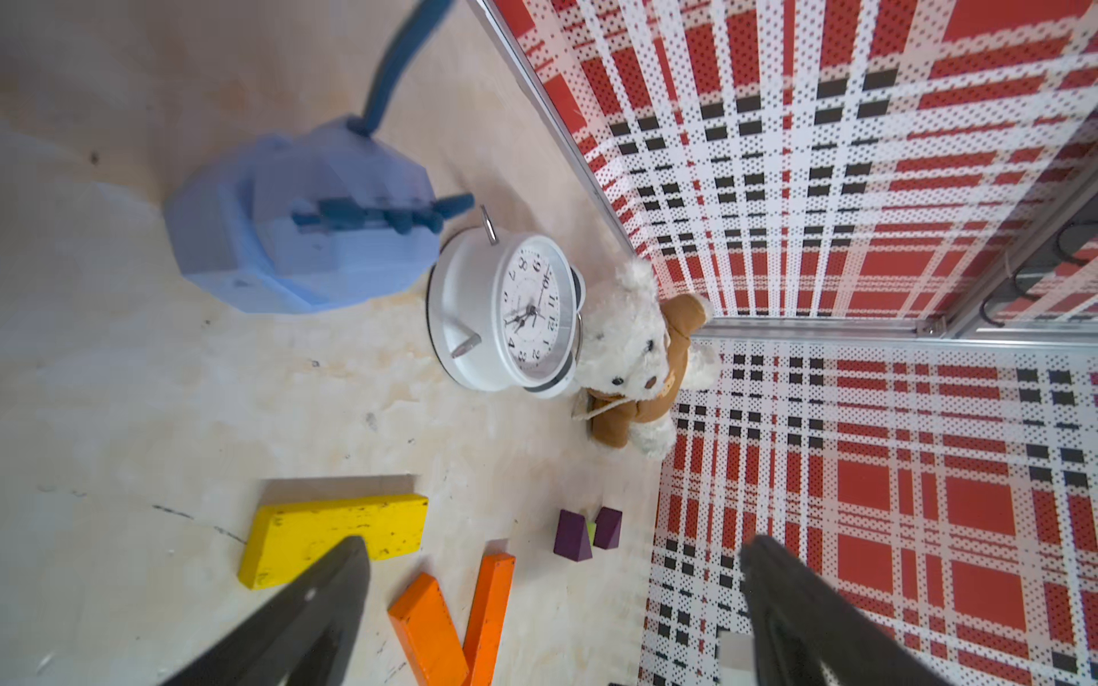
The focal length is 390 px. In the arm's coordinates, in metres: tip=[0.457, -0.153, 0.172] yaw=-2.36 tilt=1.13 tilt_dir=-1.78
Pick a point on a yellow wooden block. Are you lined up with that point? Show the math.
Yellow wooden block: pixel (295, 532)
Where the gripper would land if it went straight down: (252, 472)
Offset right in the picture ≈ 0.012 m
Offset up in the picture ≈ -0.026 m
Picture right, in the arm's axes = (cos(yaw), sin(yaw)) = (cos(-2.36), sin(-2.36)) = (-0.710, -0.704)
Picture up, in the arm's axes = (-sin(yaw), cos(yaw)) = (0.704, -0.710)
Move = offset right × picture right + offset up × picture up = 0.012 × (-0.710, -0.704) + (-0.026) × (0.704, -0.710) = (-0.027, 0.010) m
New position = tip + move = (0.457, -0.153) + (-0.027, 0.010) = (0.430, -0.143) m
Length of the move = √((-0.027)² + 0.010²) = 0.029 m
Lined up (within 0.02 m)? 0.029 ≥ 0.02, so no
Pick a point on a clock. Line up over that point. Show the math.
Clock: pixel (505, 287)
Where the gripper would land if it went straight down: (252, 472)
Offset right in the picture ≈ 0.117 m
Offset up in the picture ≈ 0.091 m
Picture right, in the arm's axes = (cos(yaw), sin(yaw)) = (cos(-2.36), sin(-2.36)) = (-0.710, -0.704)
Picture up, in the arm's axes = (-sin(yaw), cos(yaw)) = (0.704, -0.710)
Move = offset right × picture right + offset up × picture up = 0.117 × (-0.710, -0.704) + 0.091 × (0.704, -0.710) = (-0.019, -0.147) m
New position = tip + move = (0.457, -0.153) + (-0.019, -0.147) = (0.438, -0.300) m
Length of the move = √((-0.019)² + (-0.147)²) = 0.148 m
Lined up before moving (within 0.02 m)? 0.148 ≥ 0.02, so no
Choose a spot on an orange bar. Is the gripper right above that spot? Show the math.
Orange bar: pixel (421, 620)
Where the gripper would land if it went straight down: (252, 472)
Offset right in the picture ≈ 0.090 m
Offset up in the picture ≈ -0.105 m
Picture right, in the arm's axes = (cos(yaw), sin(yaw)) = (cos(-2.36), sin(-2.36)) = (-0.710, -0.704)
Picture up, in the arm's axes = (-sin(yaw), cos(yaw)) = (0.704, -0.710)
Move = offset right × picture right + offset up × picture up = 0.090 × (-0.710, -0.704) + (-0.105) × (0.704, -0.710) = (-0.138, 0.011) m
New position = tip + move = (0.457, -0.153) + (-0.138, 0.011) = (0.319, -0.142) m
Length of the move = √((-0.138)² + 0.011²) = 0.138 m
Lined up (within 0.02 m)? 0.138 ≥ 0.02, so no
